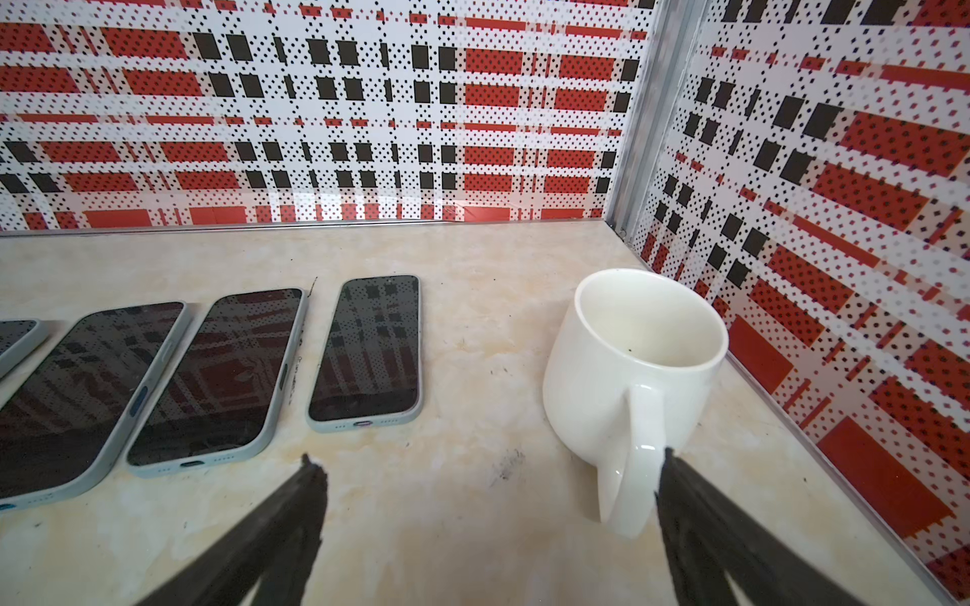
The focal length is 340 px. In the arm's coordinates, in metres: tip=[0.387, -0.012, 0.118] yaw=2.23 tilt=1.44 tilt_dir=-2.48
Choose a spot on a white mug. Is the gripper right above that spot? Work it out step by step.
White mug: at (630, 367)
Spot straight below the gripper: below the image
Offset right in the image ≈ 0.068 m
Offset up in the image ≈ 0.065 m
Image right, in the arm's axes = (cos(yaw), sin(yaw)) = (cos(2.23), sin(2.23)) = (-0.612, 0.790)
Image up, in the arm's axes = (-sin(yaw), cos(yaw)) = (-0.790, -0.612)
Move = offset right · image right + offset up · image up = 0.068 · (-0.612, 0.790) + 0.065 · (-0.790, -0.612) = (-0.093, 0.014) m
Target = tip + move = (0.387, -0.012) + (-0.093, 0.014) = (0.294, 0.002) m
Length of the move = √((-0.093)² + 0.014²) = 0.094 m
Lined up (within 0.02 m)? 0.094 ≥ 0.02, so no
